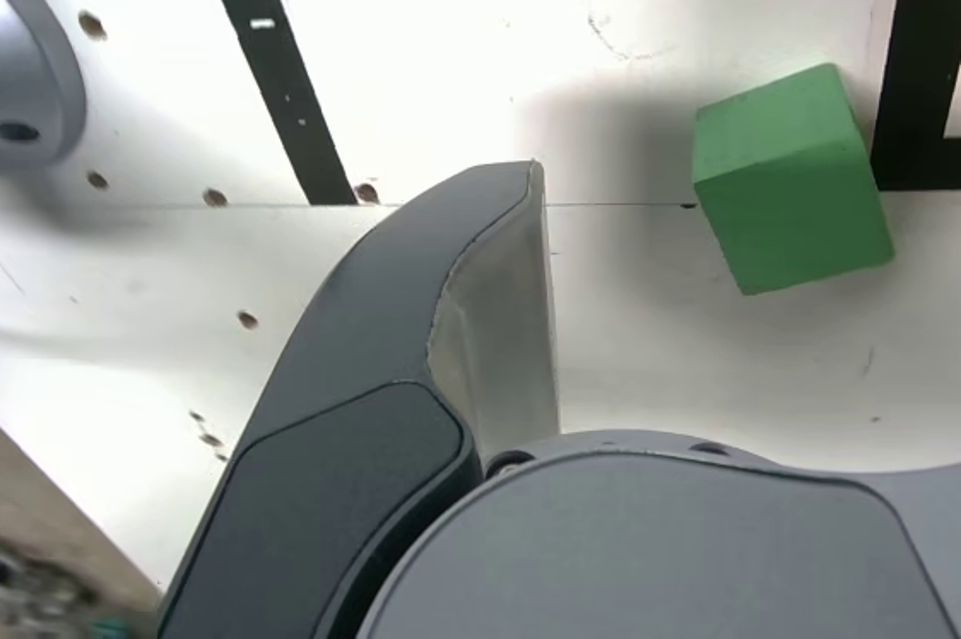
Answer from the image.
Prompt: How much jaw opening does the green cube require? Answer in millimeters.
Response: 39 mm

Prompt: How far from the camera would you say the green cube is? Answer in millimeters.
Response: 156 mm

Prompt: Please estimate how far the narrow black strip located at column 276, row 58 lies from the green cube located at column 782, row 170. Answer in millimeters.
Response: 156 mm

